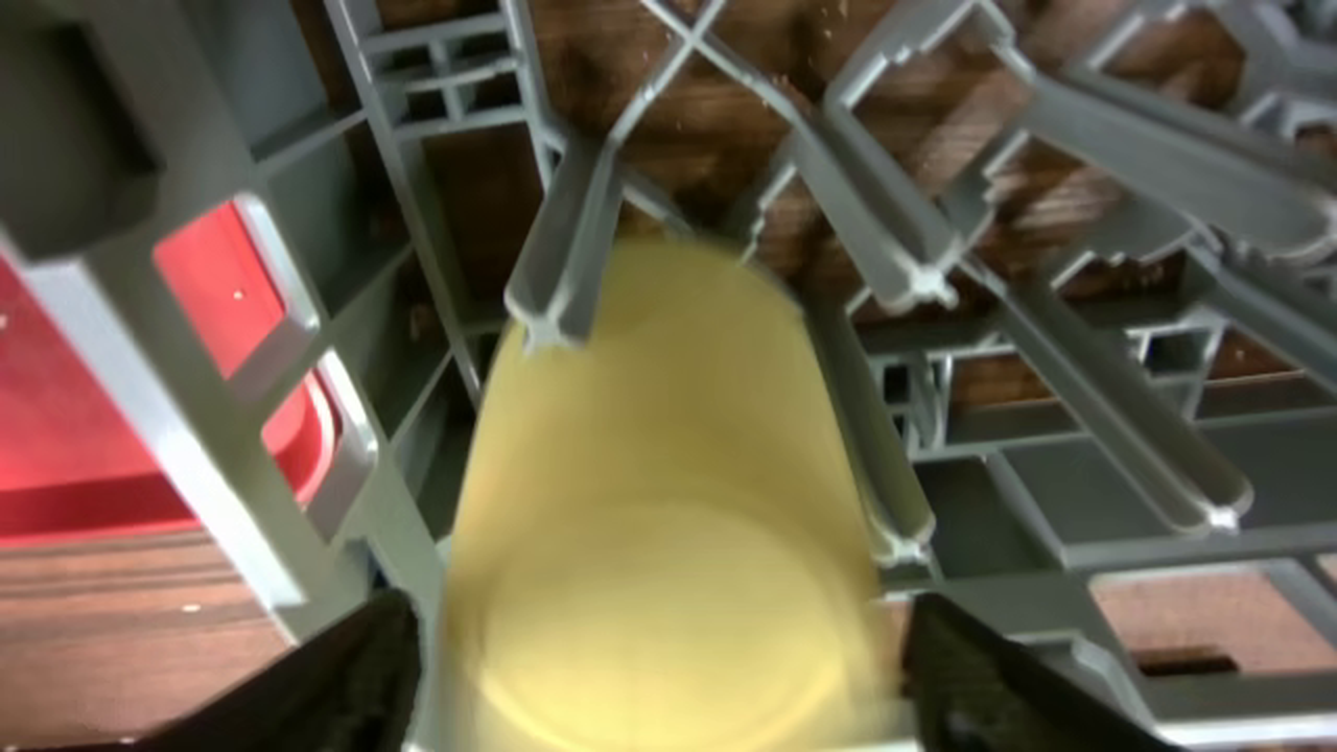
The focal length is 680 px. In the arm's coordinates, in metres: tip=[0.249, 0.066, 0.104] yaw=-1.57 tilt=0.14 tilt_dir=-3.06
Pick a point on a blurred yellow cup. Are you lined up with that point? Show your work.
Blurred yellow cup: pixel (648, 523)
Spot straight below the gripper: (659, 280)
Error right in the picture ≈ -0.001 m
Error up in the picture ≈ 0.024 m (measured parallel to the ground, though from here the point appears below the landing spot)
Picture right, in the arm's axes = (cos(yaw), sin(yaw)) = (cos(-1.57), sin(-1.57)) = (0.001, -1.000)
Picture up, in the arm's axes = (-sin(yaw), cos(yaw)) = (1.000, 0.001)
Move = error right × picture right + error up × picture up = -0.001 × (0.001, -1.000) + 0.024 × (1.000, 0.001) = (0.024, 0.001) m
Target = tip + move = (0.249, 0.066) + (0.024, 0.001) = (0.273, 0.067) m
Distance to move = √(0.024² + 0.001²) = 0.024 m
Lined up (within 0.02 m)? 0.024 ≥ 0.02, so no
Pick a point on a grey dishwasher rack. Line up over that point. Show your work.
Grey dishwasher rack: pixel (1087, 147)
Spot straight below the gripper: (659, 280)
Error right in the picture ≈ 0.084 m
Error up in the picture ≈ 0.048 m
Picture right, in the arm's axes = (cos(yaw), sin(yaw)) = (cos(-1.57), sin(-1.57)) = (0.001, -1.000)
Picture up, in the arm's axes = (-sin(yaw), cos(yaw)) = (1.000, 0.001)
Move = error right × picture right + error up × picture up = 0.084 × (0.001, -1.000) + 0.048 × (1.000, 0.001) = (0.048, -0.084) m
Target = tip + move = (0.249, 0.066) + (0.048, -0.084) = (0.297, -0.018) m
Distance to move = √(0.048² + (-0.084)²) = 0.097 m
Lined up already (within 0.02 m)? 0.097 ≥ 0.02, so no
